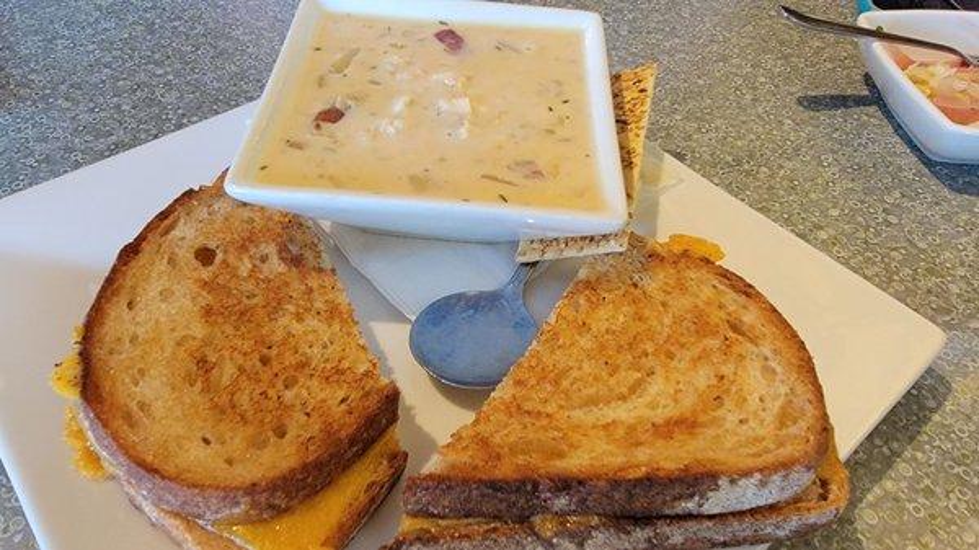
Along the optical axis, the spot at pixel [901, 237] is offset behind the spot at pixel [456, 330] by 98 mm.
The 3D distance between the spot at pixel [72, 92] and the spot at pixel [456, 330] comes to 238 mm.
In this image, the depth of the sandwich half at [640, 405] is roughly 389 mm.
Between the spot at pixel [327, 438] and the spot at pixel [72, 92], the object deeper in the scene is the spot at pixel [72, 92].
The metal spoon at [475, 333] and the sandwich half at [640, 405] sit about 57 mm from each other.
The camera is separated from the metal spoon at [475, 333] by 411 mm.
The 3D distance between the spot at pixel [327, 438] and the spot at pixel [901, 237] comes to 256 mm.
